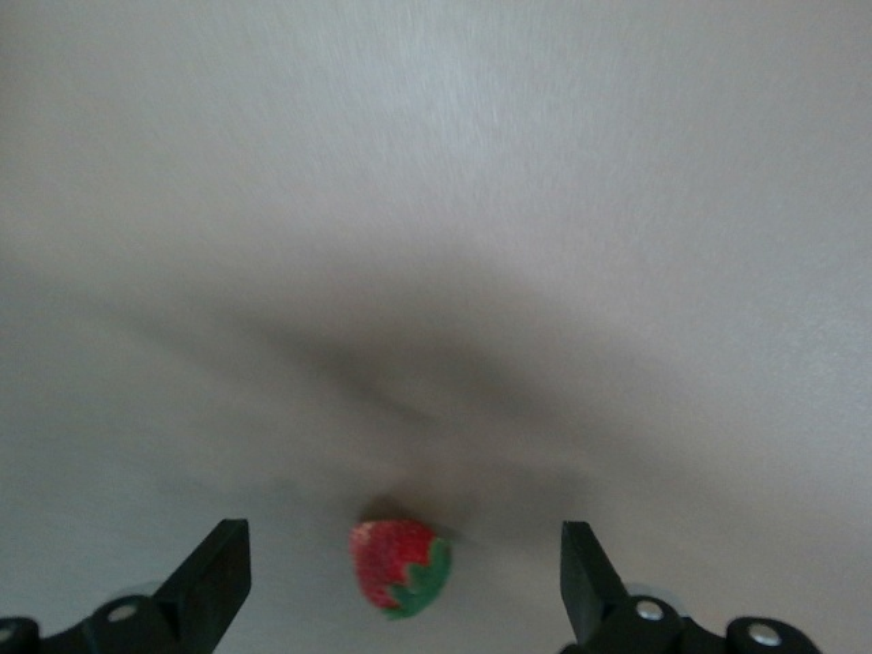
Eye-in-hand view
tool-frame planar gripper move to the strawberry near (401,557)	Left by 0.2 centimeters / down by 1.2 centimeters
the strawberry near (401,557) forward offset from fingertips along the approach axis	0.7 centimeters
